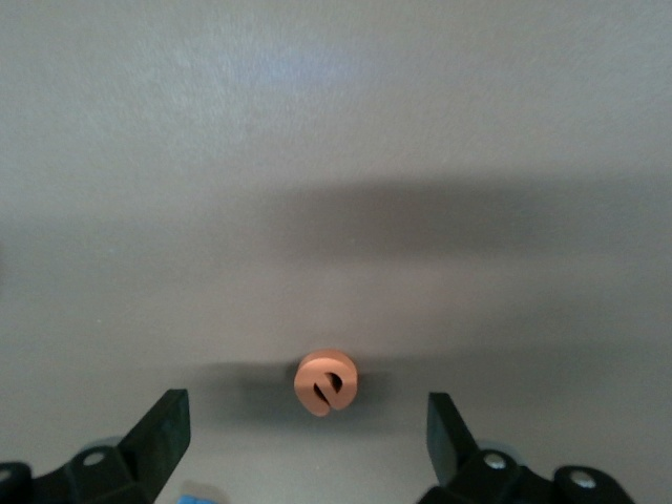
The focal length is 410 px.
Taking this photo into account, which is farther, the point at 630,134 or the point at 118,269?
the point at 118,269

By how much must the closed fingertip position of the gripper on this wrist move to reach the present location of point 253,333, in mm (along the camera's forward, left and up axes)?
(6, 25, 26)

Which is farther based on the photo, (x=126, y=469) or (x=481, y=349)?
(x=481, y=349)

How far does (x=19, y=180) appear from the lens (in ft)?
0.527

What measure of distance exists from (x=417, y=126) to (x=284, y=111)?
0.049 metres

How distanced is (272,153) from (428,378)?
0.365 ft

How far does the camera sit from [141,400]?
181mm

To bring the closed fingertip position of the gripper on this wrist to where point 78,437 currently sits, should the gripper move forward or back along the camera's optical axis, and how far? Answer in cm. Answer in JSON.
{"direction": "forward", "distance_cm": 2.4}

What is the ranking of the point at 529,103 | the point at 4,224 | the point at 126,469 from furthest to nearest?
1. the point at 4,224
2. the point at 529,103
3. the point at 126,469

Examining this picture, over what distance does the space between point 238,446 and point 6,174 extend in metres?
0.149

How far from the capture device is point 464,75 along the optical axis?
5.61 inches

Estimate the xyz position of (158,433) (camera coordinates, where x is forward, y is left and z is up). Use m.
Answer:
(0.123, 0.055, -0.055)

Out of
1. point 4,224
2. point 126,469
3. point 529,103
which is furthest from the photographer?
point 4,224

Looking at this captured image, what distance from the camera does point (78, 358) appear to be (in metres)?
0.178

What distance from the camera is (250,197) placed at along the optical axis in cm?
15.7

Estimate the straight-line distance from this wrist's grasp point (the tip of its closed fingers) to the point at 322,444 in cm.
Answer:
3.2

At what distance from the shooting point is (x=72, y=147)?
0.156m

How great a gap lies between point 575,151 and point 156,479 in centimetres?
17.8

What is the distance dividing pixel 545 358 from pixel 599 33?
0.122 metres

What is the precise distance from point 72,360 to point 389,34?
0.187 meters

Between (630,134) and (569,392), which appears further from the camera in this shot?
(569,392)

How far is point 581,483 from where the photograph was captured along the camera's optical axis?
0.093 metres

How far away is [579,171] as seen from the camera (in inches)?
5.83

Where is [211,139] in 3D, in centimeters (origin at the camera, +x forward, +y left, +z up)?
(15.3, 4.8, 4.3)

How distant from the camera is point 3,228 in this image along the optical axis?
166mm

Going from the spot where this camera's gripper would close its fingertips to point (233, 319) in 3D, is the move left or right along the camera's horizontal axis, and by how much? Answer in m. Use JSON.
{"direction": "left", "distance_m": 0.033}

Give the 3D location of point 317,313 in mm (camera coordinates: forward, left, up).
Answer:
(167, 9, -24)
